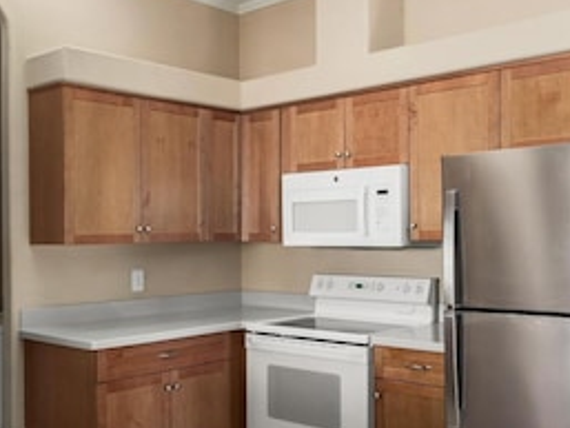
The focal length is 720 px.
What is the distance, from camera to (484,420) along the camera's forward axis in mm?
2555

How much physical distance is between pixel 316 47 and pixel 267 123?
507mm

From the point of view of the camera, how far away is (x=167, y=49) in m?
4.28

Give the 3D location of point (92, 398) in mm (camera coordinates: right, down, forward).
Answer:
(-852, 812, 3124)

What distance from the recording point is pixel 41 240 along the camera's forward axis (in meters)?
3.48

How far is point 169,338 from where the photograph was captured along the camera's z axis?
343 centimetres

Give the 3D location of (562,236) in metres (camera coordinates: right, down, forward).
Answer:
(0.90, 0.07, 2.38)

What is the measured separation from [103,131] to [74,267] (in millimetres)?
737

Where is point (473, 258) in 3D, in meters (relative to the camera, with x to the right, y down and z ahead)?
(0.67, 0.16, 2.59)

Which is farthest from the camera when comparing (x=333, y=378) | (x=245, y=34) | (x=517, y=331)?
(x=245, y=34)

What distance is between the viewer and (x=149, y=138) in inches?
148

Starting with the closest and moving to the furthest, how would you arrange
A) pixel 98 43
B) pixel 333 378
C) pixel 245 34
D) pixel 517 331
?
pixel 517 331 < pixel 333 378 < pixel 98 43 < pixel 245 34

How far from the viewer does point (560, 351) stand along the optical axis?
2.39 metres

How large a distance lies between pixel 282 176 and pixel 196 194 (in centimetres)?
49

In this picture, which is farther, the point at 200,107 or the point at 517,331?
the point at 200,107

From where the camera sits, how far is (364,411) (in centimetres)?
321

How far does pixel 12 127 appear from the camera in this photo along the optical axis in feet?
11.6

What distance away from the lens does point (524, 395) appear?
8.08 feet

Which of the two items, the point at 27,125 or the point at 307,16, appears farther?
the point at 307,16

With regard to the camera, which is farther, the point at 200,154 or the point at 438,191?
the point at 200,154

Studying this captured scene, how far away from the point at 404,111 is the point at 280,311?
1439 mm

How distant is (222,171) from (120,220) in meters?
0.77

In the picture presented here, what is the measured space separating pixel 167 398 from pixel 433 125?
1807 mm
